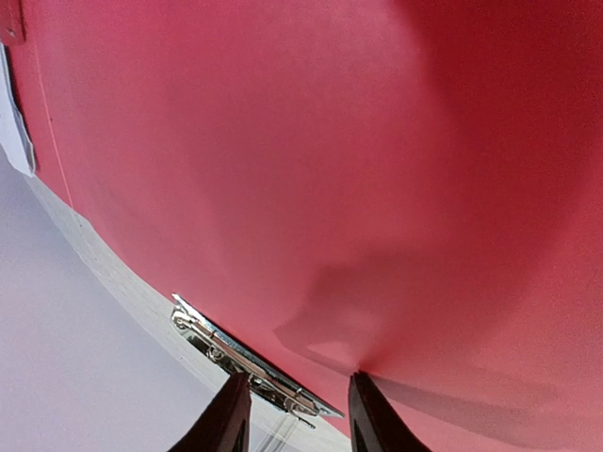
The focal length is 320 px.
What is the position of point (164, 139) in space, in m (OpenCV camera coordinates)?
(-0.030, -0.018, 0.065)

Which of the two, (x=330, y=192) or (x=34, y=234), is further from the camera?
(x=34, y=234)

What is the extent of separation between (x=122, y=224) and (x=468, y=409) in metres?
0.141

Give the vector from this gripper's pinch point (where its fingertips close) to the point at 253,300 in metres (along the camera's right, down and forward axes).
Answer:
(-0.014, -0.028, 0.004)

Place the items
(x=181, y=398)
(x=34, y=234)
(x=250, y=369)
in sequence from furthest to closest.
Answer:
1. (x=181, y=398)
2. (x=34, y=234)
3. (x=250, y=369)

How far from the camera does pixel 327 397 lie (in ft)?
0.430

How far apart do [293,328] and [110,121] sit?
8.0cm

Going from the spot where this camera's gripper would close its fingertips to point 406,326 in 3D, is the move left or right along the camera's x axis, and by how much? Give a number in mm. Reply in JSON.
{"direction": "right", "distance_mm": 23}

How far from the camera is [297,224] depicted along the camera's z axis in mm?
61

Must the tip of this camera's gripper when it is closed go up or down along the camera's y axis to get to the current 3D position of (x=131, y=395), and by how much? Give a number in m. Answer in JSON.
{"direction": "down", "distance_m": 0.227}

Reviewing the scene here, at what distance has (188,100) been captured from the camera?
54 millimetres

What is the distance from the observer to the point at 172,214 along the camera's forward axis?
0.085 m

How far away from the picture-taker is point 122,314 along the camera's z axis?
0.427m

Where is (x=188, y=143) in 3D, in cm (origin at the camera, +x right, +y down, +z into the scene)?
(-2.3, -1.6, 6.2)

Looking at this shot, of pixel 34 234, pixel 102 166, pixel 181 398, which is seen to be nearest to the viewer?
pixel 102 166

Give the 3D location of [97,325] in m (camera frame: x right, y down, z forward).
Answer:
(-0.302, 0.156, 0.398)

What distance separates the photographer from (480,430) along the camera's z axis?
3.33 inches

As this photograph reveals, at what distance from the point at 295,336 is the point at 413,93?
83 millimetres

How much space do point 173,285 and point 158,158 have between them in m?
0.077

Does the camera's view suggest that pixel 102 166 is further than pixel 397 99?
Yes

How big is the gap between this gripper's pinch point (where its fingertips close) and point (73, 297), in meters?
0.440

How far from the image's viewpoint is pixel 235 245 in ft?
0.257

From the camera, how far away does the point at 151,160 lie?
0.240 feet

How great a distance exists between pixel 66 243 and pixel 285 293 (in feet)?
1.473

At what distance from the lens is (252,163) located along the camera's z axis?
0.186ft

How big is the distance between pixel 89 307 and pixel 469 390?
0.489 m

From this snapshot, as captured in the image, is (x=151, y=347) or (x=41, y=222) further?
(x=151, y=347)
